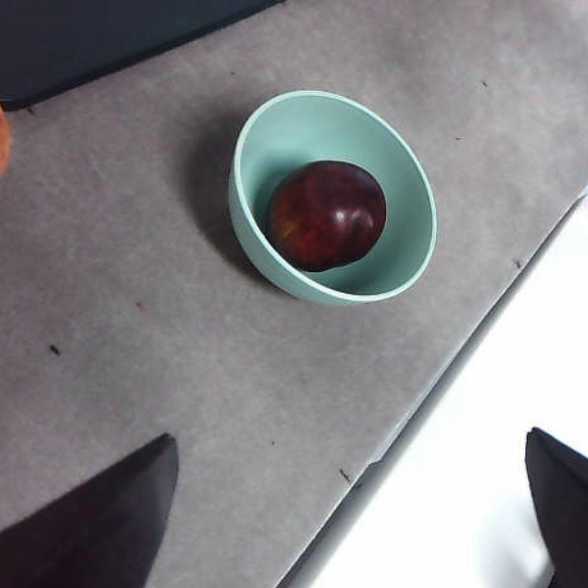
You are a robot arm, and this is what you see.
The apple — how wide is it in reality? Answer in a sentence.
For the apple, the width is 2.5 inches.
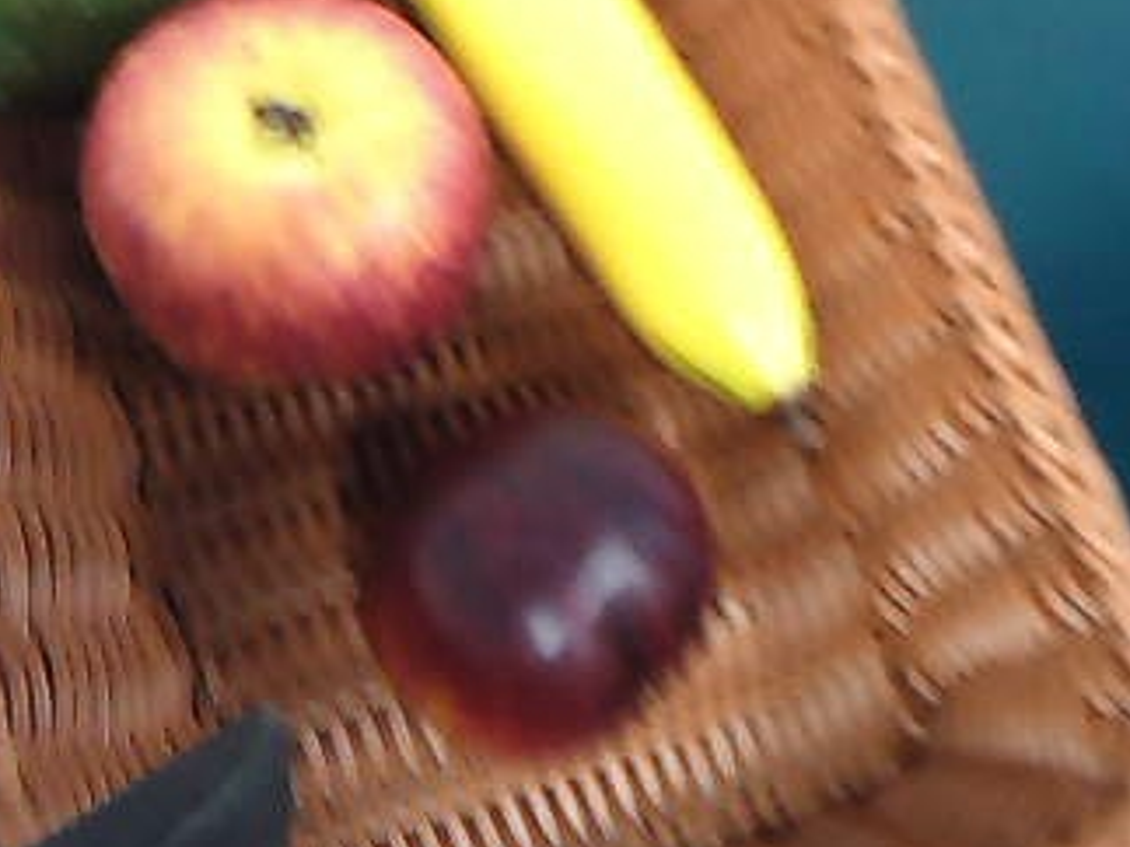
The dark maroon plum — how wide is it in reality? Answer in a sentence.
For the dark maroon plum, the width is 2.2 inches.
